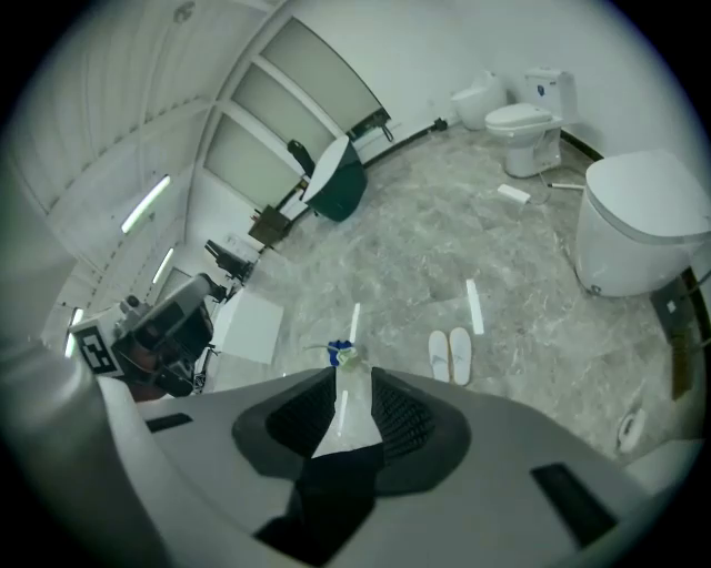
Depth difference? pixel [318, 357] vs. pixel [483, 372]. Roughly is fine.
Pixel [318, 357] sits 0.7 metres further back.

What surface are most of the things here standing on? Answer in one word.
Floor

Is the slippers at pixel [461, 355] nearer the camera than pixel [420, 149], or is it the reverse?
The slippers at pixel [461, 355], it seems.

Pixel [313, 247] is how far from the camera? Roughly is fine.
Roughly 2.3 metres.

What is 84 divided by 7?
It's 12

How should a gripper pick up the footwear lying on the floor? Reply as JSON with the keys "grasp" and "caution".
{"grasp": "Pinch one slipper at a time by the edge of its upper strap", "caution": "Close gently so the soft material isn't crushed, and avoid scraping the floor"}

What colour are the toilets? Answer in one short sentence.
The toilets are white.

